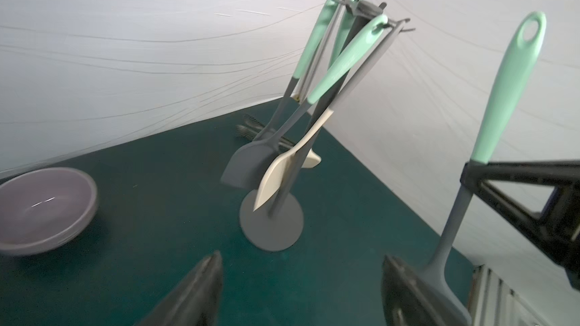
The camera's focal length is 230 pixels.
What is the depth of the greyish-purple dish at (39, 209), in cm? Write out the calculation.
True size ≈ 11.3 cm
Edge pixels: (39, 169), (39, 252)
Size in pixels = 252 - 169 = 83 px
Depth = focal length * true size / size in pixels = 230 * 11.3 / 83 = 31.3 cm
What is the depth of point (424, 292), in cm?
7.3
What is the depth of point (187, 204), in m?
0.438
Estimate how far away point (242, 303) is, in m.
0.365
